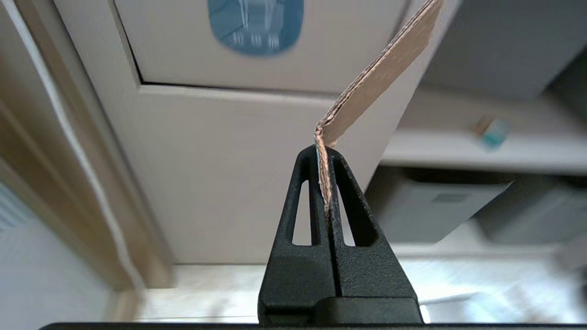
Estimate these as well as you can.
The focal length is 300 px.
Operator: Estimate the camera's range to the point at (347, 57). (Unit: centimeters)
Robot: 35.7
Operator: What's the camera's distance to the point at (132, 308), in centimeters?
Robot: 66.5
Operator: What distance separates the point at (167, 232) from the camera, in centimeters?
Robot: 65.4
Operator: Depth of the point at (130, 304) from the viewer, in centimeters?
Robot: 65.6
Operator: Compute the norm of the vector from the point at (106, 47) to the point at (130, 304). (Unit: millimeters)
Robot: 575
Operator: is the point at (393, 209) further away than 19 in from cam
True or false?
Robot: true
